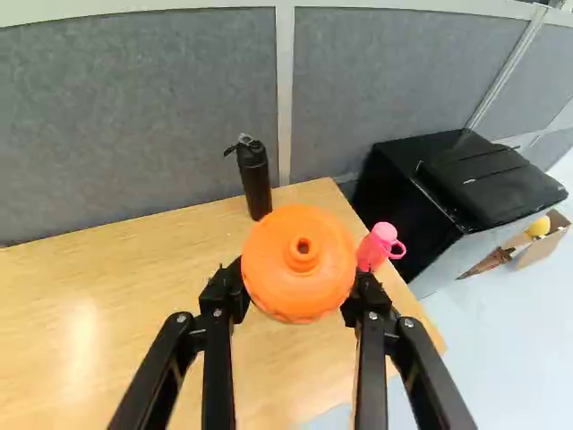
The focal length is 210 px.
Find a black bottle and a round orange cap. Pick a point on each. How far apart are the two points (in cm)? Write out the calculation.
Black bottle: pixel (252, 152), depth: about 46.5 cm
Round orange cap: pixel (299, 257), depth: about 10.3 cm
Offset in the image plane: about 19.5 cm
Depth offset = 46.5 - 10.3 = 36.2 cm
Total distance = sqrt(offset in the image plane^2 + depth offset^2) = sqrt(19.5^2 + 36.2^2) = 41.1 cm
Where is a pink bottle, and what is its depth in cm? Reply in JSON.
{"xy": [374, 248], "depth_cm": 44.8}
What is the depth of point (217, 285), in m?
0.131
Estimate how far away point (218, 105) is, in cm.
50.7
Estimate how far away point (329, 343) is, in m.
0.461
